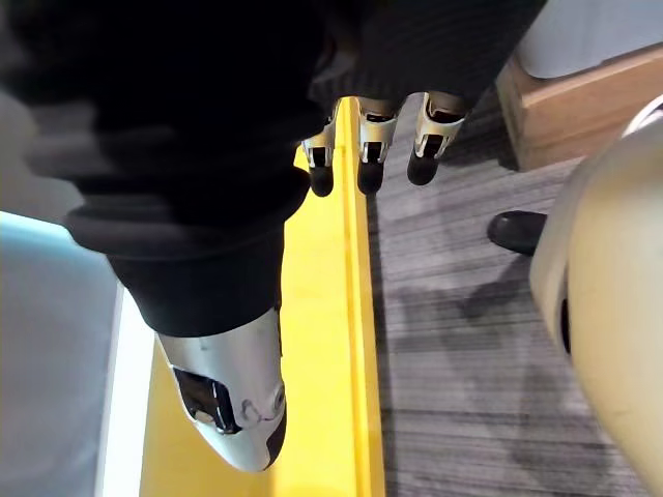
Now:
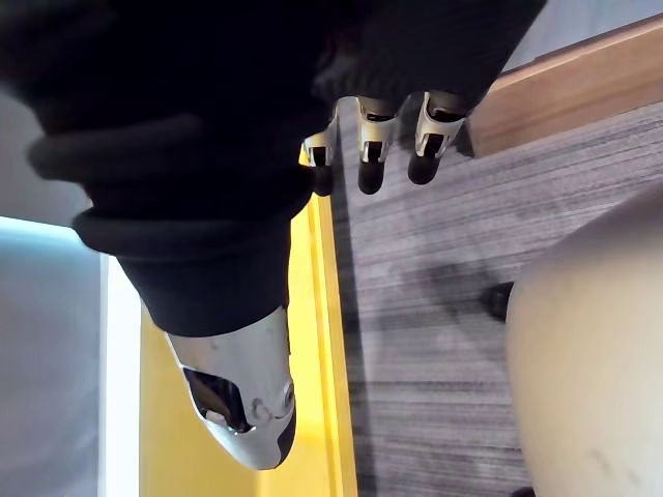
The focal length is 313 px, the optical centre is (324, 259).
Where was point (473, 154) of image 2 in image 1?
[518, 168]
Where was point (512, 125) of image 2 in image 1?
[567, 136]
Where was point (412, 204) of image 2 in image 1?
[449, 218]
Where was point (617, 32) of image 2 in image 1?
out of view
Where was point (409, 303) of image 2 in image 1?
[444, 324]
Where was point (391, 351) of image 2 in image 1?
[422, 375]
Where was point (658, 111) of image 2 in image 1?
out of view
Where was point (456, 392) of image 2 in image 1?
[498, 426]
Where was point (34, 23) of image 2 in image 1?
on the gripper
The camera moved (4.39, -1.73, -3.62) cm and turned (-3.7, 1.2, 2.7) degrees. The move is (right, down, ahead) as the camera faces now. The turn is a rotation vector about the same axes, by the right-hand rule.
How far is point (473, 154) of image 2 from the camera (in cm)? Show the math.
Same point in image 1: (518, 168)
Lens distortion: small
With the camera's turn undone = (518, 168) rotated by (3.7, -1.2, -2.7) degrees = (508, 138)
Parallax in x = 508 - 473 = 35 px
Pixels from centre = 508 - 324 = 184 px
Depth = (focal length * move right - pixels from centre * move ahead) / parallax = (313 * 4.39 - 184 * (-3.62)) / 35 = (1374.07 - (-666.08)) / 35 = 2040.15 / 35 = 58.3 cm
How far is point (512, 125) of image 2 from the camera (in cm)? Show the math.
Same point in image 1: (567, 136)
Lens distortion: small
With the camera's turn undone = (567, 136) rotated by (3.7, -1.2, -2.7) degrees = (557, 103)
Parallax in x = 557 - 512 = 45 px
Pixels from centre = 557 - 324 = 233 px
Depth = (focal length * move right - pixels from centre * move ahead) / parallax = (313 * 4.39 - 233 * (-3.62)) / 45 = (1374.07 - (-843.46)) / 45 = 2217.53 / 45 = 49.3 cm
